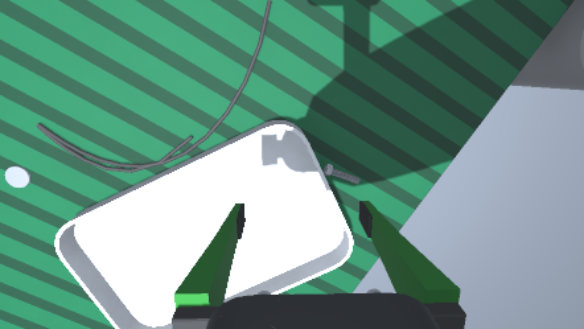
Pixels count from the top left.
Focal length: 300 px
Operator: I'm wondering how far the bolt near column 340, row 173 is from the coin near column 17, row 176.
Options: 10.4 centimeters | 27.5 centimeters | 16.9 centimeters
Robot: 27.5 centimeters
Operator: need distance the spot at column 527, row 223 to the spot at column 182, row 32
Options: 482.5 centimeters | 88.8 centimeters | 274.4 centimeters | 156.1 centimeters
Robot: 156.1 centimeters
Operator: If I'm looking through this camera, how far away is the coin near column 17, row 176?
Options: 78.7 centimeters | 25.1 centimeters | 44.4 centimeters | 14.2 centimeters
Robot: 25.1 centimeters
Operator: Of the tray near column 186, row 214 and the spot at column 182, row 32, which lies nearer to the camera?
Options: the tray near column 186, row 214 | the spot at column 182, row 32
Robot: the spot at column 182, row 32
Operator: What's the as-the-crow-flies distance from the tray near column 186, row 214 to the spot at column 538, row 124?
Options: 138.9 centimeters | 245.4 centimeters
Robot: 138.9 centimeters
